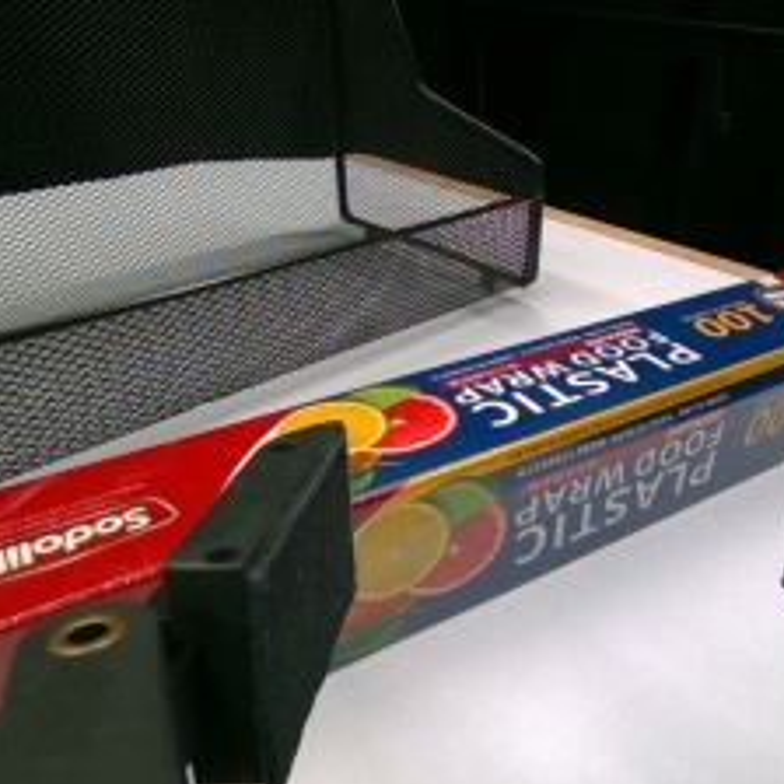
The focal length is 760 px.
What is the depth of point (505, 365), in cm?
24.9
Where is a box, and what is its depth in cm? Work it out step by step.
Location: (537, 446)
Edges: (354, 389), (420, 629)
Size in the image = sqrt((420 - 354)^2 + (629 - 389)^2) = 249 px
Physical size: about 7.3 cm
Distance = focal length * physical size / size in the image = 760 * 7.3 / 249 = 22.3 cm
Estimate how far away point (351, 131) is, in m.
0.469
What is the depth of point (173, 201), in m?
0.453
